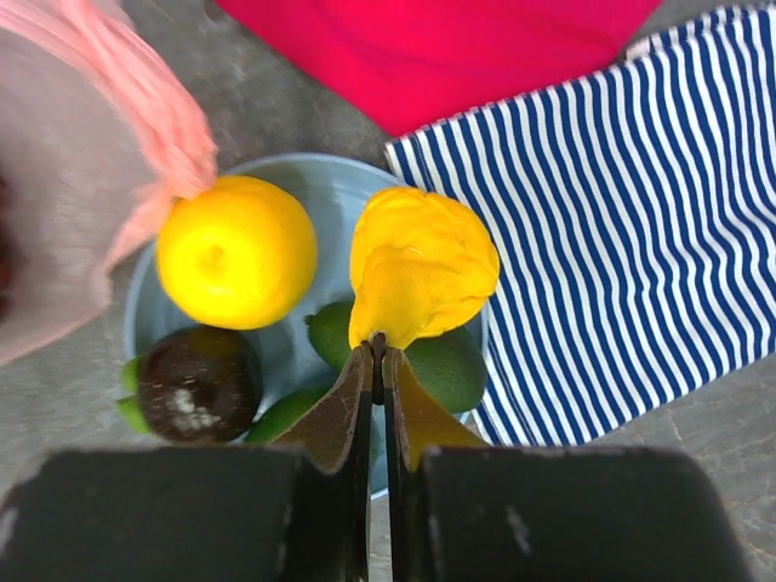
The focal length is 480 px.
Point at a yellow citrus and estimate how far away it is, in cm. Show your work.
Position in the image: (235, 247)
Edges: (157, 252), (315, 252)
Size in pixels = 315 − 157 = 158 px
Real size ≈ 7.3 cm
Distance from the camera = focal length × real size / size in pixels = 480 × 7.3 / 158 = 22.2 cm
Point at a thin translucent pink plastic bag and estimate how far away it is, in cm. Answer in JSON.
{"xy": [106, 140], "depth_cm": 27.2}
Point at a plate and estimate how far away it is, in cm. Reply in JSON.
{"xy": [332, 187], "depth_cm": 26.7}
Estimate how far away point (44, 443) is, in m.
0.286
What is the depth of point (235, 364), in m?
0.237
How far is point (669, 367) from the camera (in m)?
0.290
